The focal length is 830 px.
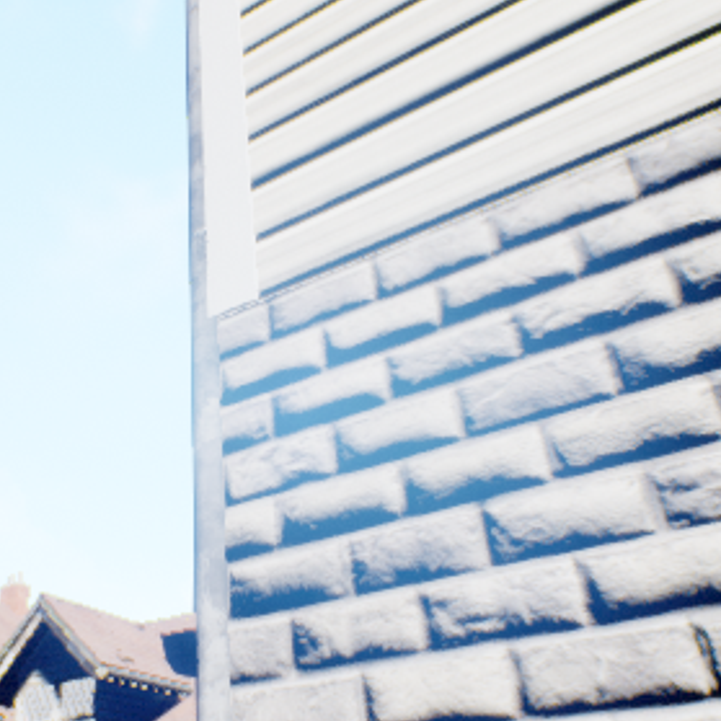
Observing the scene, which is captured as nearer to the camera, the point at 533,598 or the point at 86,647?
the point at 533,598

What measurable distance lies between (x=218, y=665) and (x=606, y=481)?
2.59 ft

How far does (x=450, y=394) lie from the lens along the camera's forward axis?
1559 millimetres

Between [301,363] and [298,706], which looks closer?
[298,706]

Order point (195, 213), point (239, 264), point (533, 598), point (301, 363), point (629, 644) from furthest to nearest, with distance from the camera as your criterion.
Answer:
point (195, 213) > point (239, 264) > point (301, 363) > point (533, 598) > point (629, 644)

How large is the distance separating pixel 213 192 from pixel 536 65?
798mm

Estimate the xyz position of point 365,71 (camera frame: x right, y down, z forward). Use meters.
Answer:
(0.00, -0.69, 2.05)

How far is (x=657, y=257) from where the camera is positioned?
151 cm

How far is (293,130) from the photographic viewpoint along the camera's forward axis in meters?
2.08

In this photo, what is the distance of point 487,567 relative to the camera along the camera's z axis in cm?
139

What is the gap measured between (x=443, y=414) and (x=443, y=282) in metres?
0.28

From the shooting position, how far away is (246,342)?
1834mm

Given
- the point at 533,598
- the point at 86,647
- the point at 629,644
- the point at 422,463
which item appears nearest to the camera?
the point at 629,644

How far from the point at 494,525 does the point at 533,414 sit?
0.20 meters

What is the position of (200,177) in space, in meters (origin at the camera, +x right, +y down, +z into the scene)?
(-0.45, -0.50, 2.24)

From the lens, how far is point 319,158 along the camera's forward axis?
1.99m

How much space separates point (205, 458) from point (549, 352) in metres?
0.76

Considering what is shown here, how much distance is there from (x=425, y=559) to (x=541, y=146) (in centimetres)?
84

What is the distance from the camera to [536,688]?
1276 millimetres

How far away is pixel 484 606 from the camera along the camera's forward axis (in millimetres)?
1361

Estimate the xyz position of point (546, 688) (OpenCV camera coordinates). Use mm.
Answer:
(264, 488, 1271)

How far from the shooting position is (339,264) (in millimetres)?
1815

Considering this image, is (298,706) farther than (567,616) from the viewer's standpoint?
Yes
